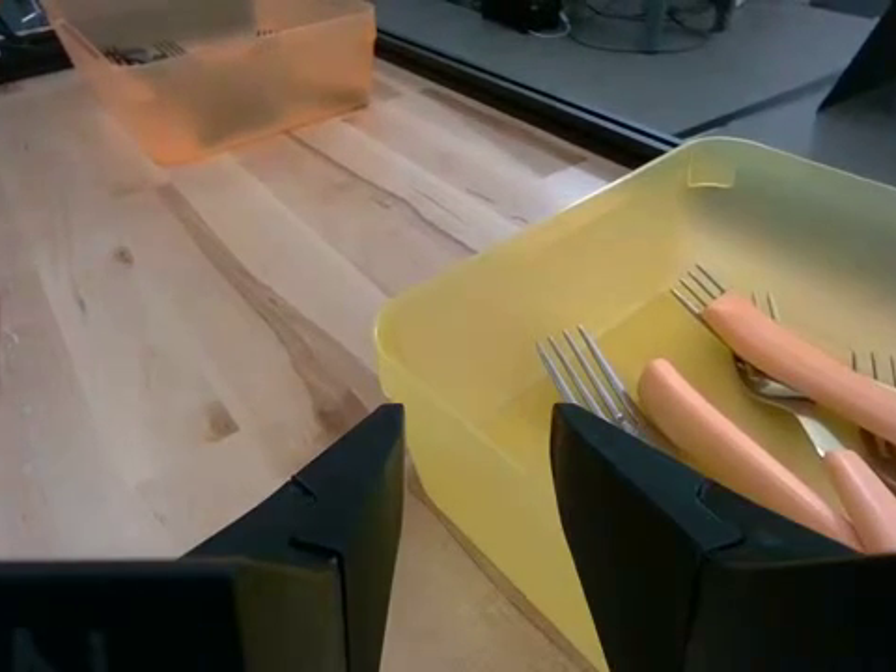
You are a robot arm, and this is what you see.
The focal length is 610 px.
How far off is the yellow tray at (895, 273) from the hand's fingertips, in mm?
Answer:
About 199 millimeters
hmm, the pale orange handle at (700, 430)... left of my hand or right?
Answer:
Right
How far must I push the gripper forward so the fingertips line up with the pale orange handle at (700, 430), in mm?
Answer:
About 81 millimeters
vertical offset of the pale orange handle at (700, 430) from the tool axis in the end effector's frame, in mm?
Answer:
Down by 45 millimeters
